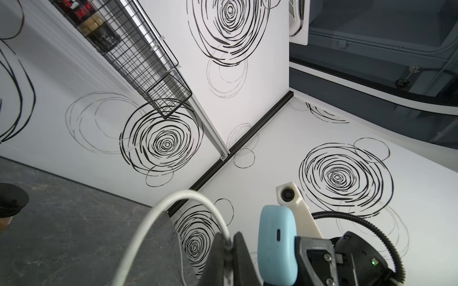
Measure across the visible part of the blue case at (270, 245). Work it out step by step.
True size: about 2.9 cm
Endpoints: (257, 246), (294, 245)
Size in pixels = sqrt((294 - 257)^2 + (246 - 245)^2) = 37 px
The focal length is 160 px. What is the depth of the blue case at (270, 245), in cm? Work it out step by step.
Distance from the camera = focal length * true size / size in pixels = 160 * 2.9 / 37 = 12.5 cm
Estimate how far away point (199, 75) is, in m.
0.567
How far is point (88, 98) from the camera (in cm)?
42.4
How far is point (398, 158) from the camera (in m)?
0.640
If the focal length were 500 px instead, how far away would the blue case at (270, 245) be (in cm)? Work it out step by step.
Distance from the camera = focal length * true size / size in pixels = 500 * 2.9 / 37 = 39.2 cm
